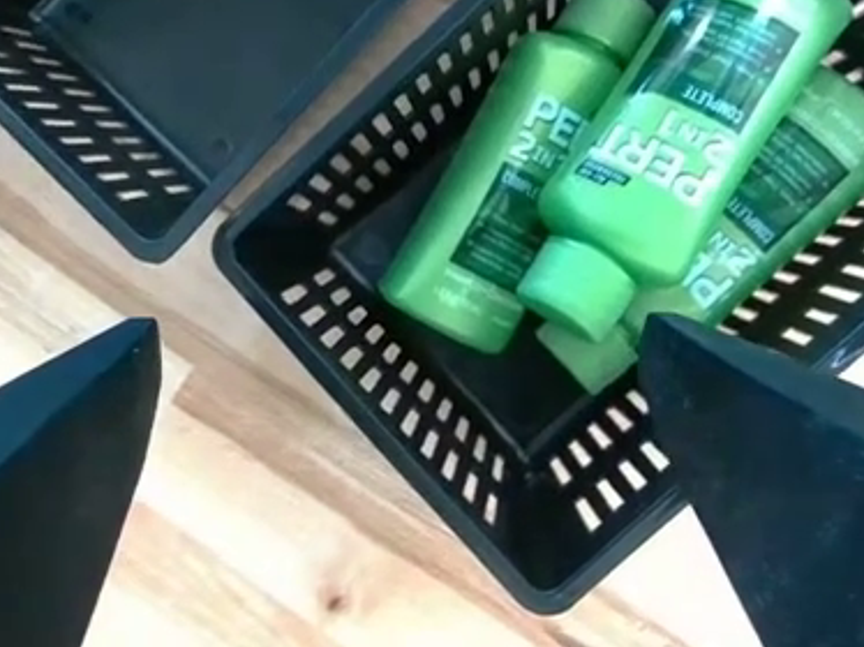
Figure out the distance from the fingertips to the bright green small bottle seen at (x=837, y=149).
My estimate: 130 mm.
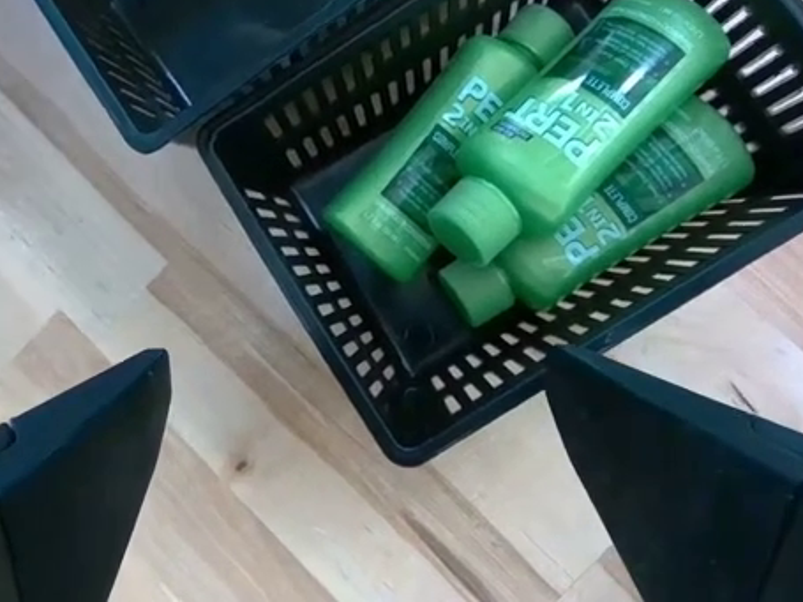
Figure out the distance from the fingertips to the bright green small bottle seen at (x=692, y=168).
My estimate: 129 mm.
